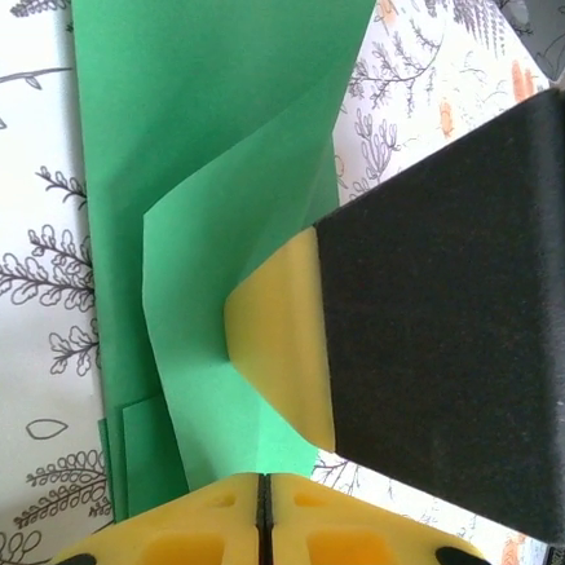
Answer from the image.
* **the green paper sheet at [182, 78] camera depth (millimetres):** 113
* **tool-frame planar gripper move to the green paper sheet at [182, 78] (millimetres; use signs: + is left and down):** 18, -70
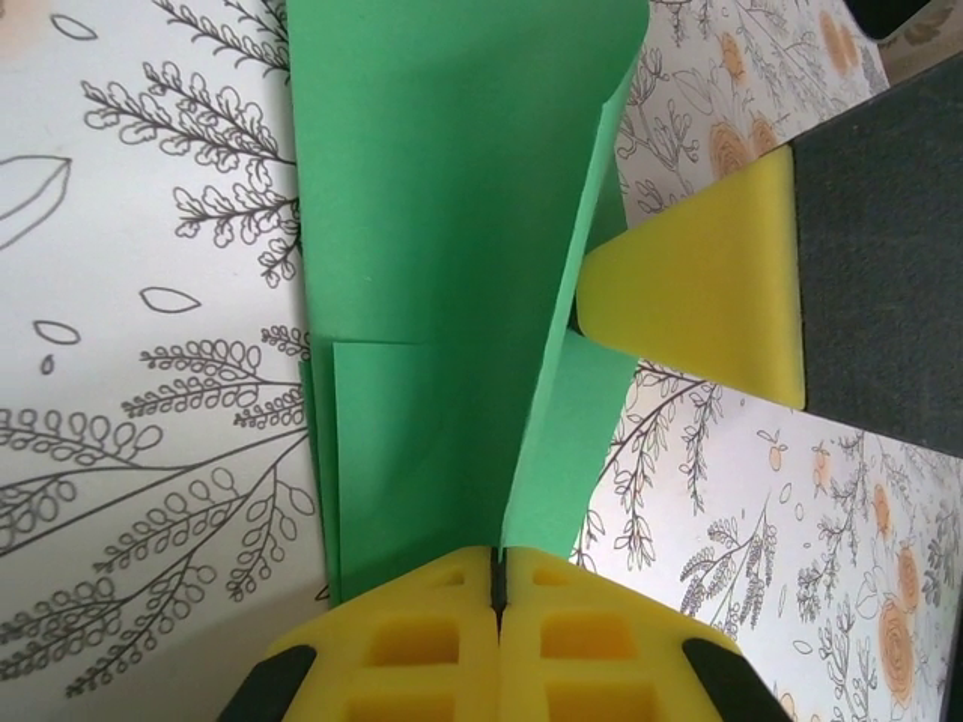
* **the green paper sheet at [453, 158] camera depth (millimetres):** 109
* **tool-frame planar gripper move to the green paper sheet at [453, 158] (millimetres; use signs: + is left and down):** 8, -58
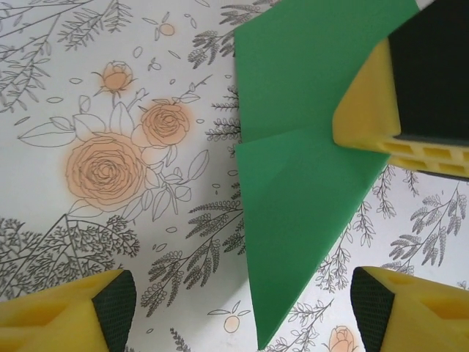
* **the green paper sheet at [302, 53] camera depth (millimetres):** 164
* **tool-frame planar gripper move to the green paper sheet at [302, 53] (millimetres; use signs: + is left and down):** -35, -64
